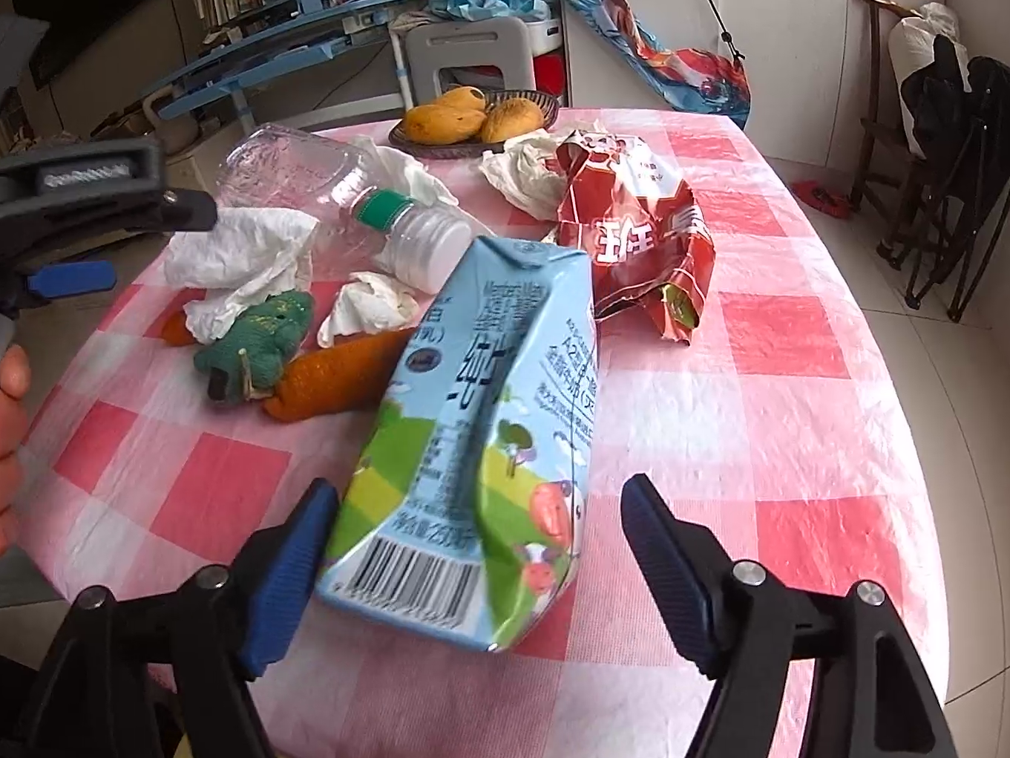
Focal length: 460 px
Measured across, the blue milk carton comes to 2 inches.
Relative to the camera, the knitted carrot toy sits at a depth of 7 inches.
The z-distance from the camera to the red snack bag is 8 inches.
